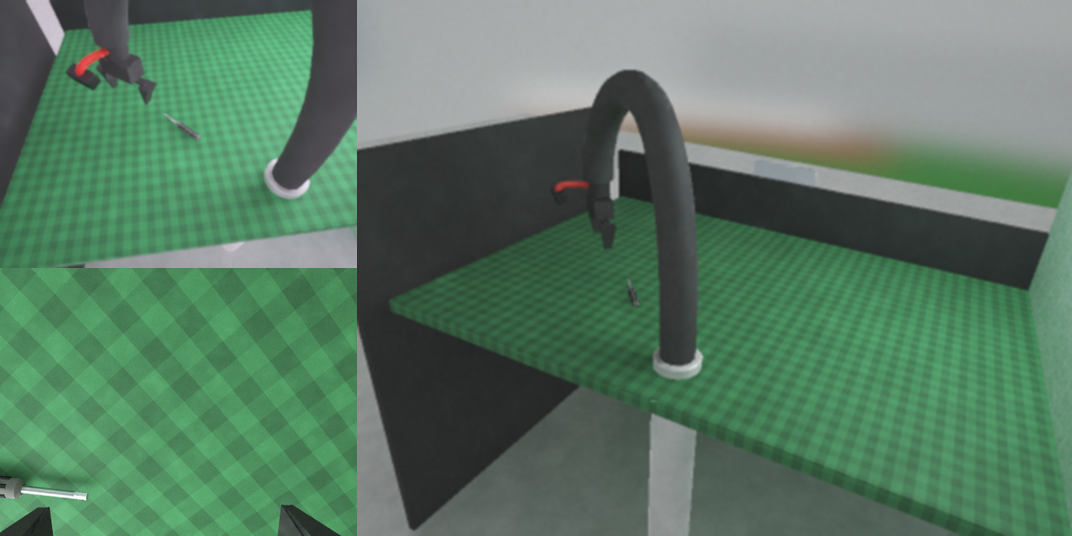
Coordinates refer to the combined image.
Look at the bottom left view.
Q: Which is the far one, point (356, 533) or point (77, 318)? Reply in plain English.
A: Point (356, 533) is farther.
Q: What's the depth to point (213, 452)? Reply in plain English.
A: Close to 21.4 cm.
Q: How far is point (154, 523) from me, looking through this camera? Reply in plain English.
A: It's 23.2 cm away.
